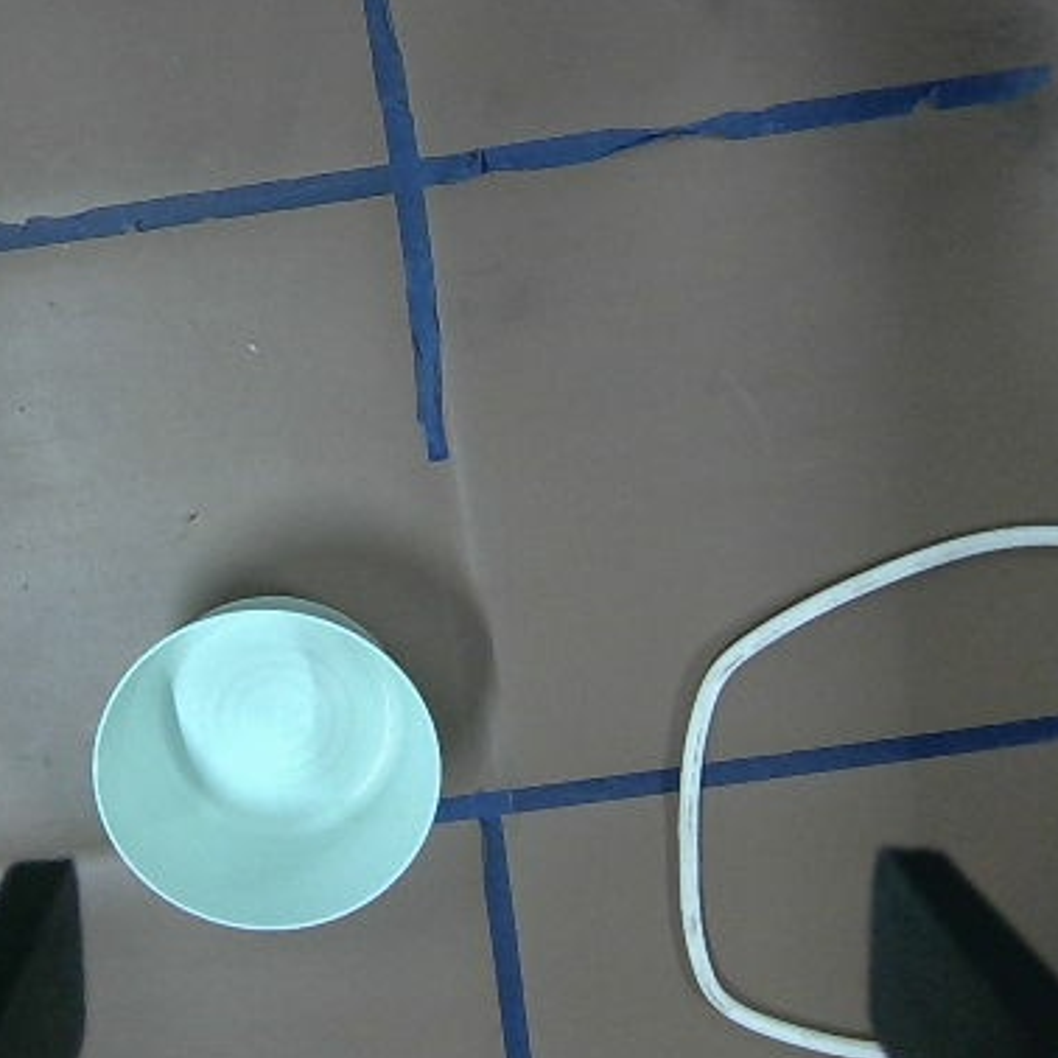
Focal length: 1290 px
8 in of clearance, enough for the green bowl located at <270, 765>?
yes
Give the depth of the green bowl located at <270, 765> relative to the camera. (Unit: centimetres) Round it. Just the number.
49
